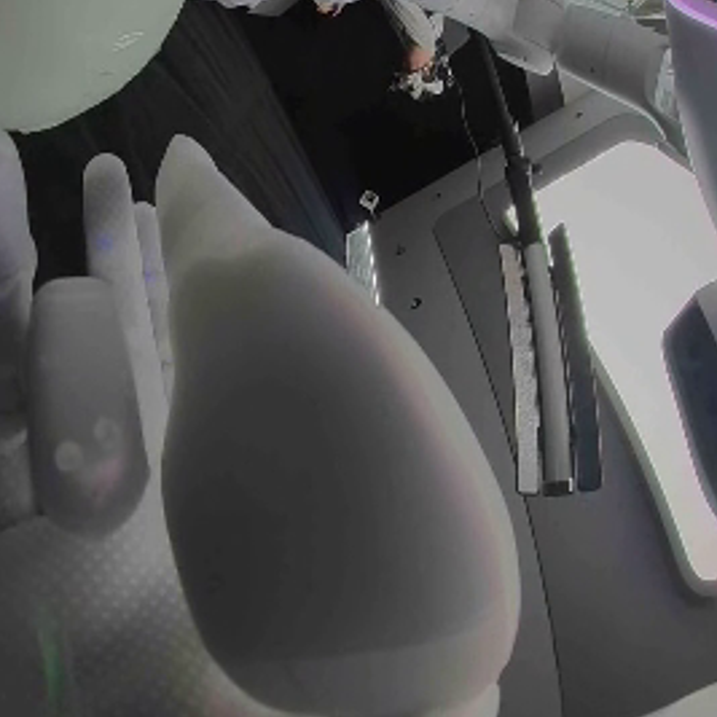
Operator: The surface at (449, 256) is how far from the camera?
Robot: Approx. 229.0 centimetres
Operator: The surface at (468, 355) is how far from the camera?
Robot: Approx. 184.8 centimetres
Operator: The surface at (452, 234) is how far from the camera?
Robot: Approx. 238.5 centimetres
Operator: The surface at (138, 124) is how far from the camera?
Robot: Approx. 83.8 centimetres
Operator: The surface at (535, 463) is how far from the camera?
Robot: Approx. 55.2 centimetres
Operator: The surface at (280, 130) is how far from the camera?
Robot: Approx. 220.5 centimetres
